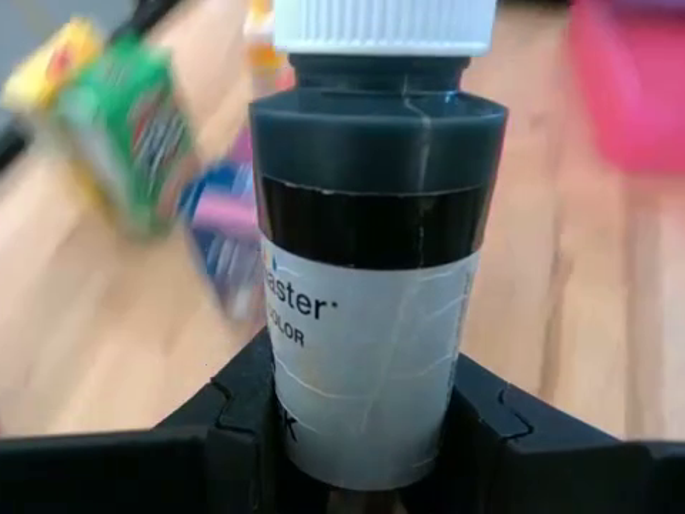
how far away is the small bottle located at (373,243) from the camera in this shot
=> About 5.6 centimetres
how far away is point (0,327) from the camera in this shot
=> About 31.4 centimetres
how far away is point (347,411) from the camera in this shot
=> About 6.7 centimetres
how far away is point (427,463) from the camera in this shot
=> About 7.6 centimetres
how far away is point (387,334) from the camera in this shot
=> About 6.2 centimetres
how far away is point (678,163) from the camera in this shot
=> About 37.9 centimetres
